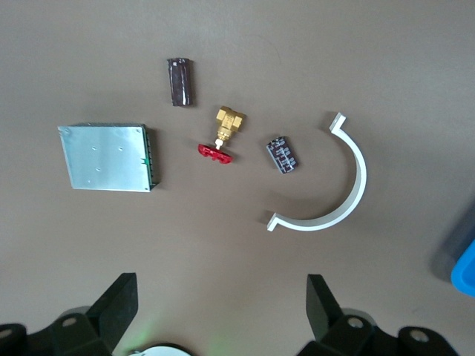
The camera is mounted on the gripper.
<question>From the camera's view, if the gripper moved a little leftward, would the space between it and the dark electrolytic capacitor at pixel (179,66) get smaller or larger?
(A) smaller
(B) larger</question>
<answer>A</answer>
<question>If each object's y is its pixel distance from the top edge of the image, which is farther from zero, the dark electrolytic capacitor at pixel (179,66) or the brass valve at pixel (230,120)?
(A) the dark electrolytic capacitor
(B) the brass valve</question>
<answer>B</answer>
